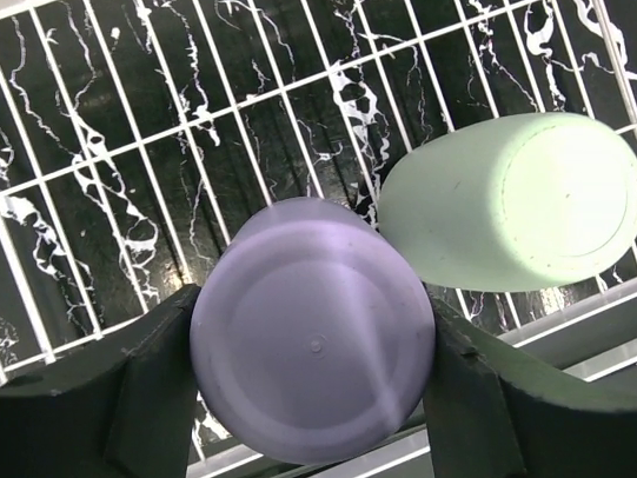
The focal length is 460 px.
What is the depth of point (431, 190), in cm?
17.2
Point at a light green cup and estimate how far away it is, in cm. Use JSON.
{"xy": [516, 203], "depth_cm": 13.7}
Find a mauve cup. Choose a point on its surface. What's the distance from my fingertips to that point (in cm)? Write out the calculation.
Where the fingertips would meet: pixel (314, 303), depth: about 14.9 cm
Mauve cup: pixel (312, 322), depth: about 10.8 cm
Forward = object depth - fingertip depth = 10.8 - 14.9 = -4.1 cm
Right of the fingertips: about 0.0 cm
Down from the fingertips: about -0.1 cm
Total distance = sqrt(forward^2 + right^2 + down^2) = sqrt((-4.1)^2 + 0.0^2 + (-0.1)^2) = 4.1 cm
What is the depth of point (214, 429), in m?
0.282
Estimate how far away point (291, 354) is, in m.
0.108
